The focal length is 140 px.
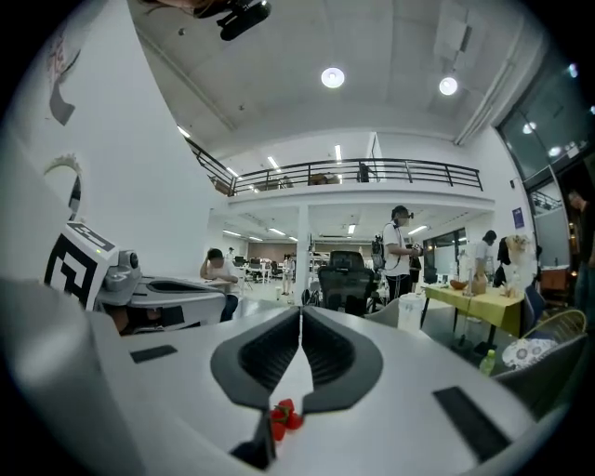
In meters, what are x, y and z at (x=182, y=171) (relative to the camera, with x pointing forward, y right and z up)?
(1.282, -1.398, 0.796)

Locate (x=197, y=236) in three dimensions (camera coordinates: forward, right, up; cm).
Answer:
(163.7, -138.1, 2.7)

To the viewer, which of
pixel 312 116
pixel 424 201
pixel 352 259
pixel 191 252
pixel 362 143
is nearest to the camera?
pixel 352 259

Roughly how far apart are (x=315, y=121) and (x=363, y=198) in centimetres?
309.6

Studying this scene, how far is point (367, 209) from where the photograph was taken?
359.0 cm

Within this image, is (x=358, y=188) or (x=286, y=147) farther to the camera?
(x=286, y=147)

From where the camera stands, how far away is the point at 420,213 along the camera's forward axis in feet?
11.060

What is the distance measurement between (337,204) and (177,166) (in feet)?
10.410

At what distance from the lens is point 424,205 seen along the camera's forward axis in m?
2.815

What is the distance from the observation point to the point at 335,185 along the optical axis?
127.78 inches

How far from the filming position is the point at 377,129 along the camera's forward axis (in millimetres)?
3481

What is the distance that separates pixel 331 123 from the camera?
3704mm

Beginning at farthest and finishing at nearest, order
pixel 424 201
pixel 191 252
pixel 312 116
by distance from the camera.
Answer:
pixel 312 116 → pixel 424 201 → pixel 191 252

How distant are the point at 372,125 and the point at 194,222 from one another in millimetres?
5297

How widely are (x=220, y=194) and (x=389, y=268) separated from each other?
15.867ft

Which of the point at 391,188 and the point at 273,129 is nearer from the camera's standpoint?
the point at 391,188

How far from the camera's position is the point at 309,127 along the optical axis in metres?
3.918

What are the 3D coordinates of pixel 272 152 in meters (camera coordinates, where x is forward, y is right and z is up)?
(5.793, -1.277, 3.982)

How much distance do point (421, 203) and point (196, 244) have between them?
14.966ft

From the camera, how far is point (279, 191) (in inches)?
142.90

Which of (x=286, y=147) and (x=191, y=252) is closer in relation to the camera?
(x=191, y=252)

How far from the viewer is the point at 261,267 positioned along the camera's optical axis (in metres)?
5.599

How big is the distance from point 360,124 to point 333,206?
2.984 metres
